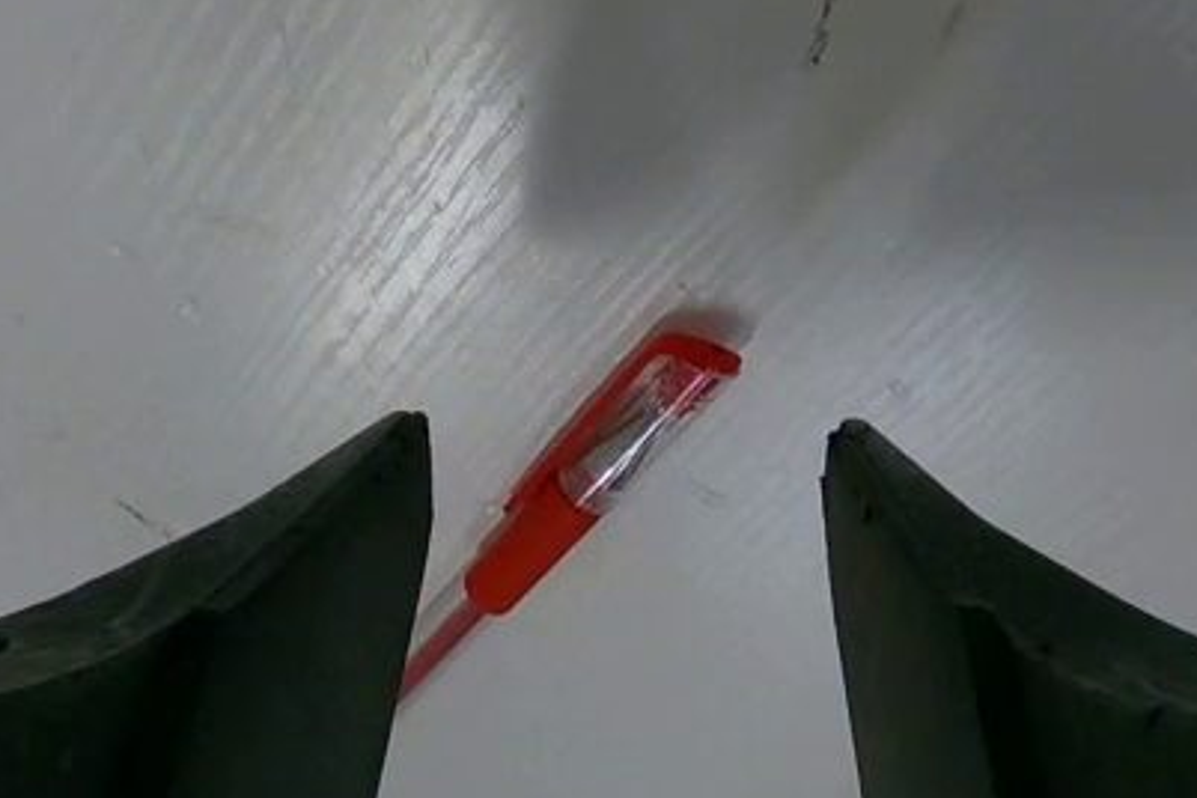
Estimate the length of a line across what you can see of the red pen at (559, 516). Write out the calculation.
Actual size ≈ 1.3 cm
Edges: (522, 482), (581, 537)
Size in the image = sqrt((581 - 522)^2 + (537 - 482)^2) = 81 px
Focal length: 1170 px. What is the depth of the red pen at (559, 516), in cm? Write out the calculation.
Distance = focal length * actual size / size in the image = 1170 * 1.3 / 81 = 18.8 cm
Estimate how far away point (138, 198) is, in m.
0.175
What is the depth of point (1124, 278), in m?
0.168
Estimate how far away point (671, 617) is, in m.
0.209
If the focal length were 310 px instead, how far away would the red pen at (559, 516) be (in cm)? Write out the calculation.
Distance = focal length * actual size / size in the image = 310 * 1.3 / 81 = 5.0 cm
